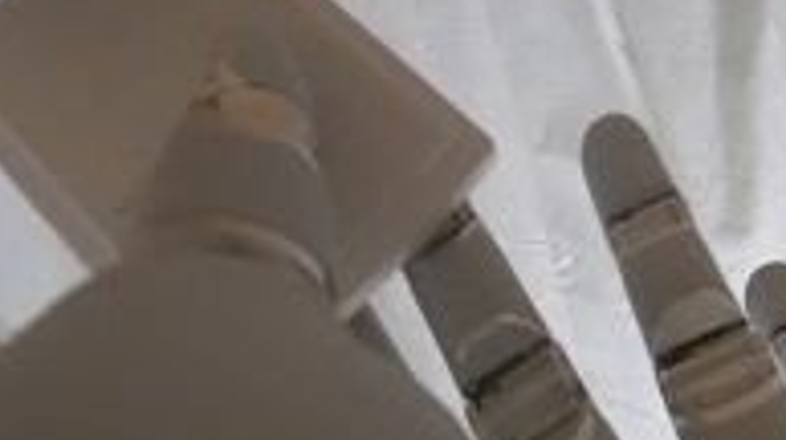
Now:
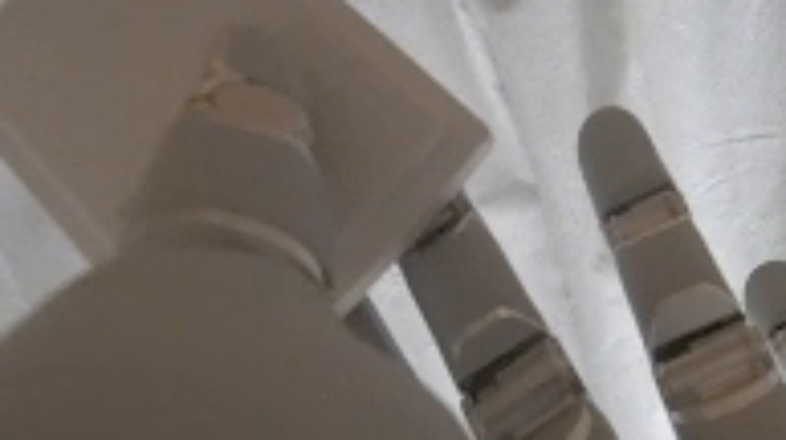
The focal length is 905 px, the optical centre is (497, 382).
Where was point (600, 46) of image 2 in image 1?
[736, 7]
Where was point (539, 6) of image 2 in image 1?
out of view
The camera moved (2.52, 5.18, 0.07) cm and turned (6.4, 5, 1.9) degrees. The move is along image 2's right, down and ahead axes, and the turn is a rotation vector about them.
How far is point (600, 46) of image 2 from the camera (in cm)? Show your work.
In image 1: (736, 7)
Lens distortion: small, but non-square pixels can throw off triangulation
Depth: about 62.3 cm
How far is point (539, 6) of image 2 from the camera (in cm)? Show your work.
In image 1: out of view, so can't triangulate
Depth: about 62.0 cm
